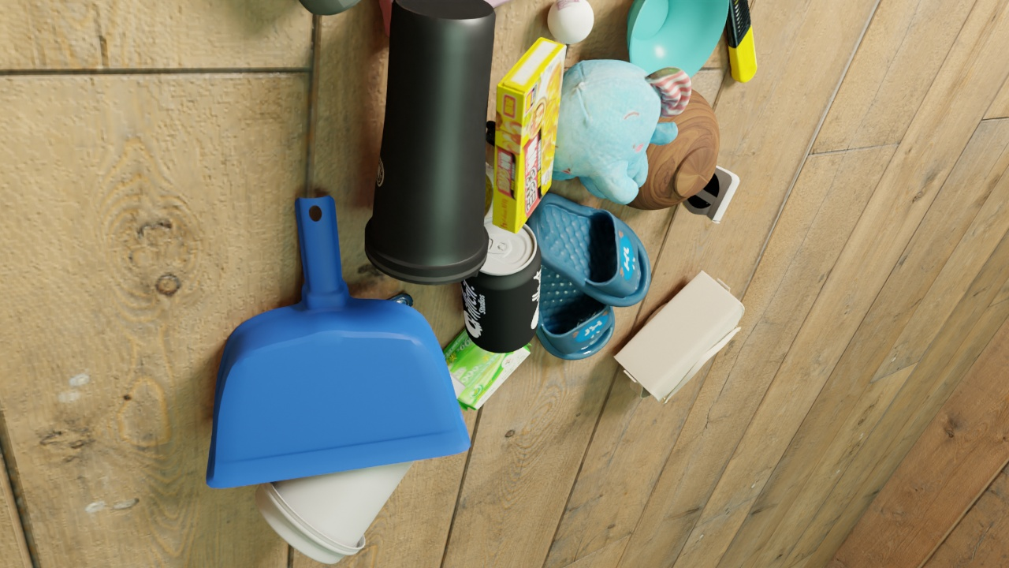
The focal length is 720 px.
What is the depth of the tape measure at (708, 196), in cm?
87.9
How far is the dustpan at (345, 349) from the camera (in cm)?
64.5
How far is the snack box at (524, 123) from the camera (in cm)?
60.5
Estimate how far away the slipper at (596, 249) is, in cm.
79.9
